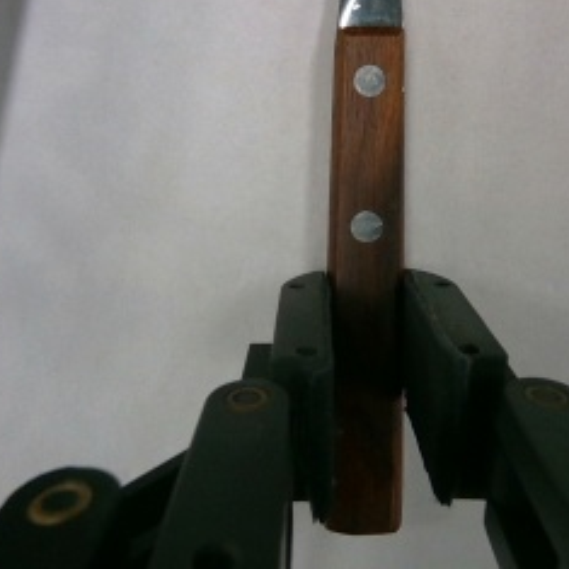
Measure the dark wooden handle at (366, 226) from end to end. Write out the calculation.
Actual size: about 8.6 cm
Opposite edges: (364, 533), (368, 30)
Size in the image = sqrt((368 - 364)^2 + (533 - 30)^2) = 503 px
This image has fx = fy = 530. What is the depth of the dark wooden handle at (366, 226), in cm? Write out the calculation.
Depth = focal length * actual size / size in the image = 530 * 8.6 / 503 = 9.1 cm
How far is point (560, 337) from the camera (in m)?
0.110
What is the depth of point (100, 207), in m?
0.109
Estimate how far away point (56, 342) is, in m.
0.111
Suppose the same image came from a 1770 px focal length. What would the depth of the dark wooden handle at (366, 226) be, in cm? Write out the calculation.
Depth = focal length * actual size / size in the image = 1770 * 8.6 / 503 = 30.3 cm
